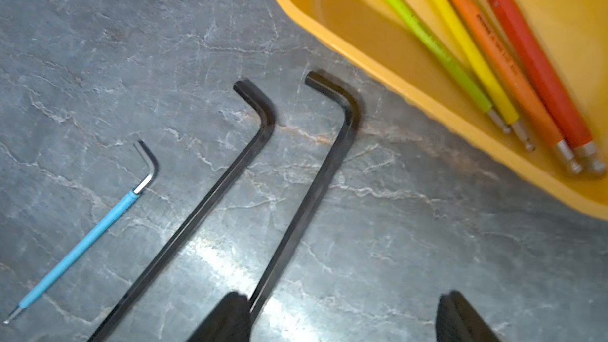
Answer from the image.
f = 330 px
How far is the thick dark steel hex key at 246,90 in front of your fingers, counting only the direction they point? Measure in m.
About 0.155 meters along the axis.
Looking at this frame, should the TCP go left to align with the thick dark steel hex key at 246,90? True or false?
True.
